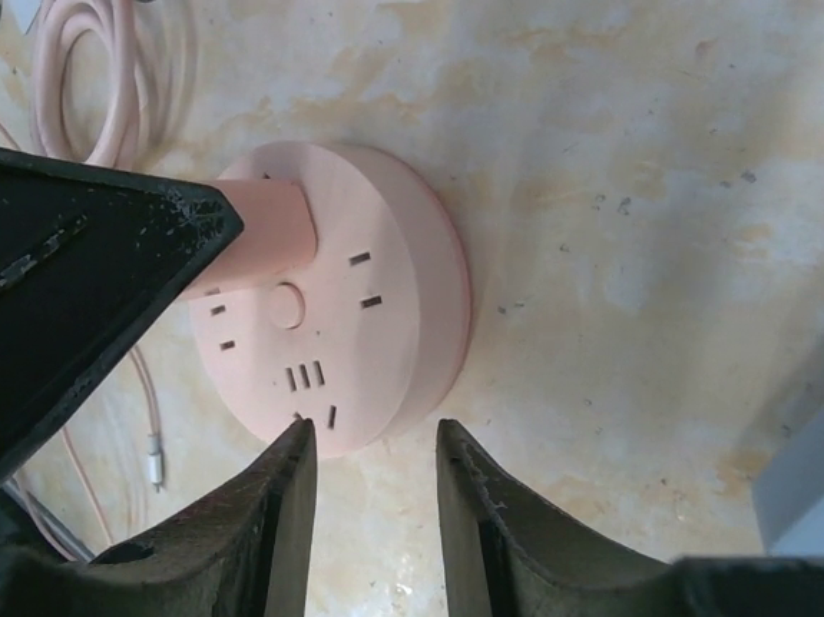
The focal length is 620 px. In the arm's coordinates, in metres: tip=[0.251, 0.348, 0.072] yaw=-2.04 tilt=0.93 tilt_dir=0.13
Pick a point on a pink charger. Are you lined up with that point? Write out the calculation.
Pink charger: at (328, 301)
Going straight down, the gripper lands at: (485, 393)
Gap right in the picture ≈ -0.034 m
Gap up in the picture ≈ 0.029 m
Picture right, in the arm's axes = (cos(yaw), sin(yaw)) = (cos(-2.04), sin(-2.04)) = (-0.452, -0.892)
Picture up, in the arm's axes = (-sin(yaw), cos(yaw)) = (0.892, -0.452)
Move = gap right × picture right + gap up × picture up = -0.034 × (-0.452, -0.892) + 0.029 × (0.892, -0.452) = (0.041, 0.017) m
Goal = tip + move = (0.251, 0.348) + (0.041, 0.017) = (0.292, 0.365) m
Distance to move = √(0.041² + 0.017²) = 0.044 m
Lined up (within 0.02 m)? 0.044 ≥ 0.02, so no
